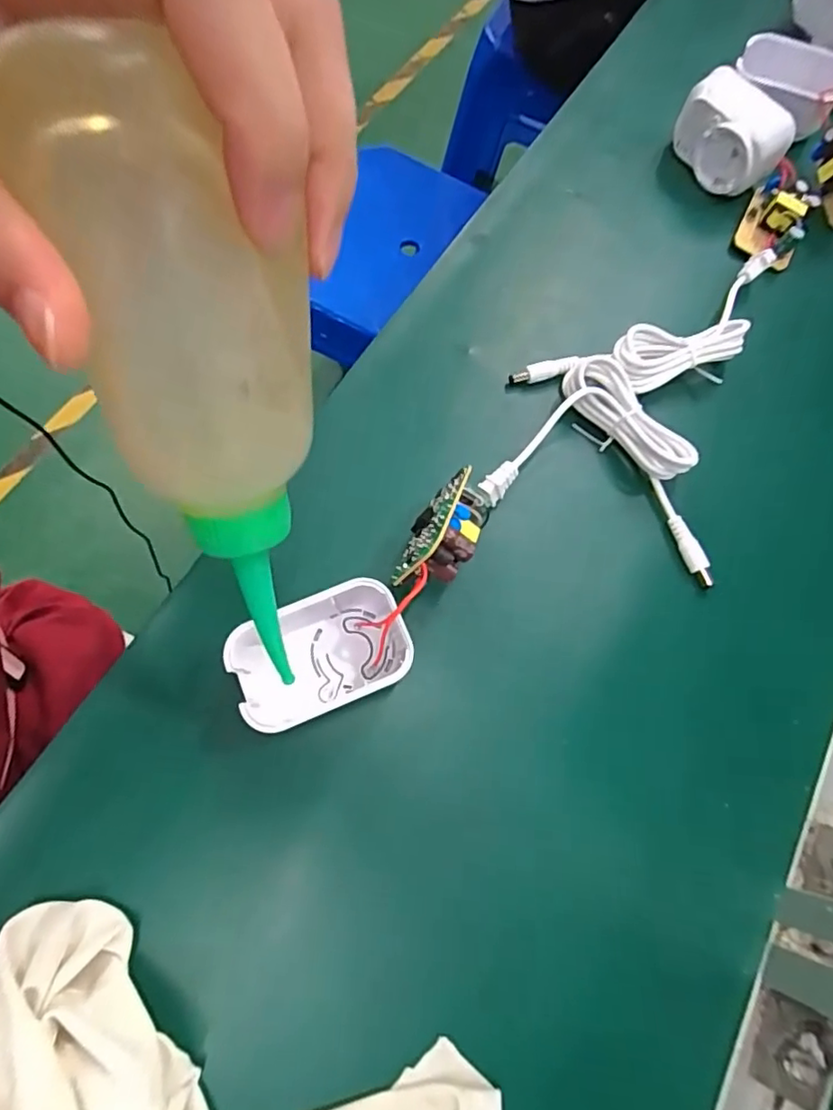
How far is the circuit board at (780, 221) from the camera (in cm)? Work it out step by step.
Edge pixels: (811, 194), (772, 271)
Physical size ~ 5.5 cm
Size in pixels = sqrt((811 - 772)**2 + (271 - 194)**2) = 86 px
Focal length ~ 600 px
Depth = focal length * physical size / size in pixels = 600 * 5.5 / 86 = 38.4 cm
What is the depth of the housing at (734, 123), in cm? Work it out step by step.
Edge pixels: (773, 99), (701, 189)
Physical size ~ 7.3 cm
Size in pixels = sqrt((773 - 701)**2 + (189 - 99)**2) = 115 px
Depth = focal length * physical size / size in pixels = 600 * 7.3 / 115 = 38.1 cm
